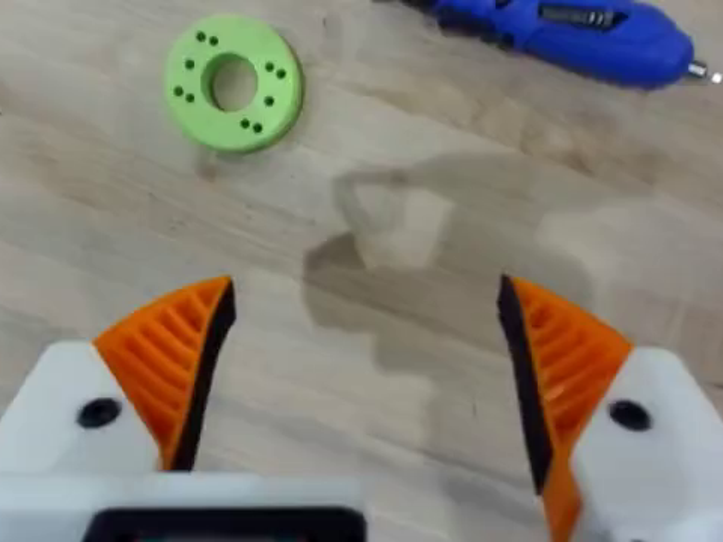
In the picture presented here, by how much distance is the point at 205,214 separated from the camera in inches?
15.32

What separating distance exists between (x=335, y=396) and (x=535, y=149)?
0.222m

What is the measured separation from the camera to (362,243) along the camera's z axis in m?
0.385

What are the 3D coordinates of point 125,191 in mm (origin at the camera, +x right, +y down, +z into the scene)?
(-168, -56, 390)

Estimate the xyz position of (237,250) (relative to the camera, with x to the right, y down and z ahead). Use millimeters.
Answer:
(-88, -15, 391)

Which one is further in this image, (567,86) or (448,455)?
(448,455)

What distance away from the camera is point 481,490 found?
0.405 meters

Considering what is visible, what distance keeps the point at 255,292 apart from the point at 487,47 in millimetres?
231

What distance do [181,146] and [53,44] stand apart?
4.48 inches

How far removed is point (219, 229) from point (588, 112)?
264 millimetres

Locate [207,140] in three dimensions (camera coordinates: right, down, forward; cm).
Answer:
(-10.2, -8.6, 36.2)

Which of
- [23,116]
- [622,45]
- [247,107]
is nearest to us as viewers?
[622,45]

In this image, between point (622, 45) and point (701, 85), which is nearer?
point (622, 45)

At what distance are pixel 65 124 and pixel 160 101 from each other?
0.071m

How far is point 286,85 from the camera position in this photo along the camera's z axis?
0.354 m

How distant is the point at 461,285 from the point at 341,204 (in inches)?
3.99

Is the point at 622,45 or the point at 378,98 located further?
the point at 378,98

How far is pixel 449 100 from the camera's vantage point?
0.370 metres

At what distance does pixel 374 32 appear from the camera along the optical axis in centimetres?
36.7

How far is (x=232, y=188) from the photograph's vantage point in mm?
386

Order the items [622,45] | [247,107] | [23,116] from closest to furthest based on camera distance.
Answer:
[622,45], [247,107], [23,116]

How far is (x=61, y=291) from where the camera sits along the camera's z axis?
403 mm

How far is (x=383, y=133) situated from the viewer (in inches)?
14.76
